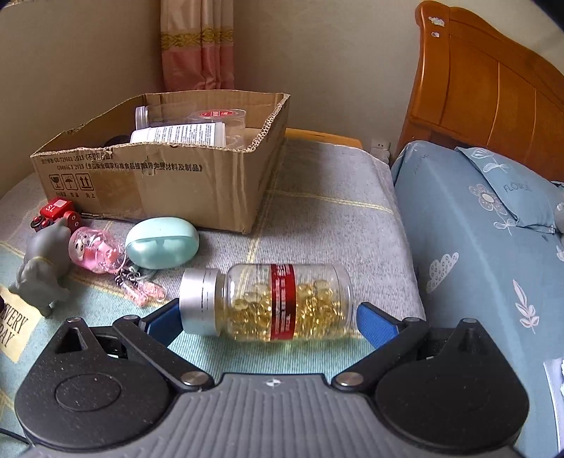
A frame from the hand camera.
Query: Looking at this photo, what's the depth of the spot at (306, 76)?
Result: 91.7 centimetres
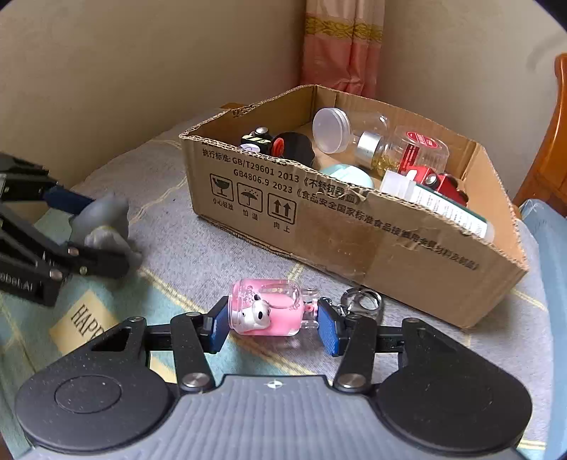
Query: Looking at this photo, what's the depth of the spot at (270, 327)?
Result: 12.1 centimetres
